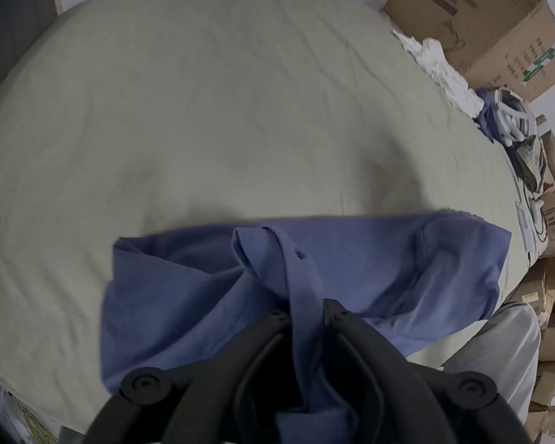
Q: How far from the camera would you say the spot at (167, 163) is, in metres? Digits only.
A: 0.193
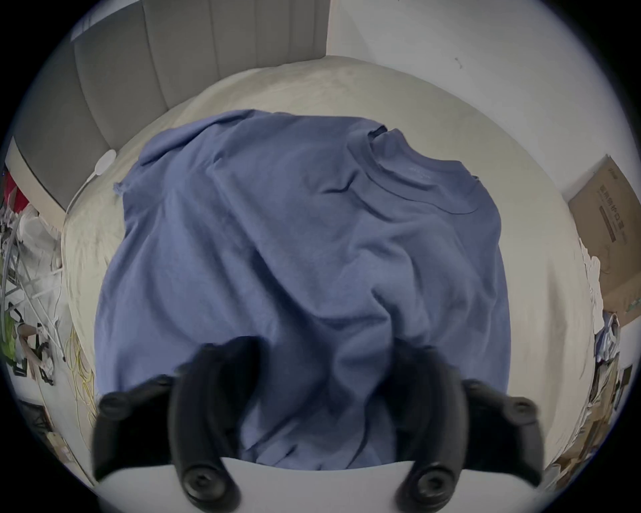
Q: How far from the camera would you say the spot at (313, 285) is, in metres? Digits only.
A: 0.125
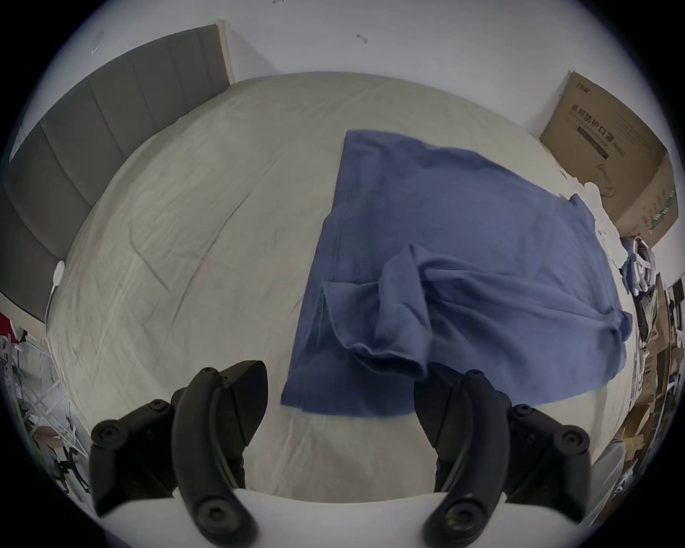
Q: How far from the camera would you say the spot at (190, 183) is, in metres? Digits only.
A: 0.203
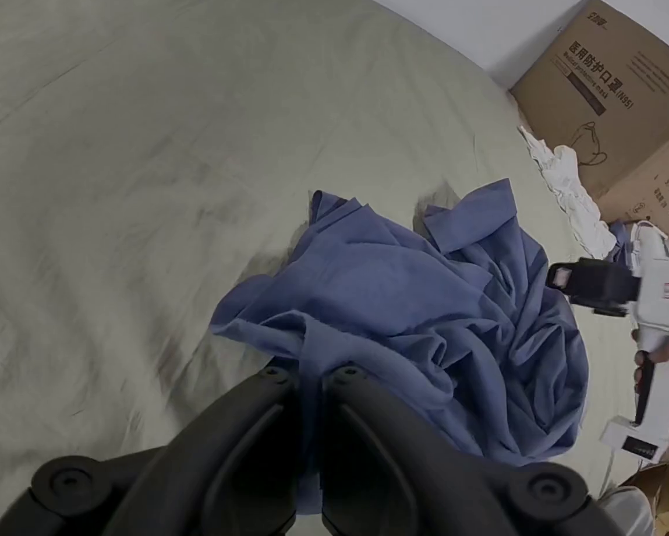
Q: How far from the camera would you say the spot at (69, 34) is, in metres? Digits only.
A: 0.218
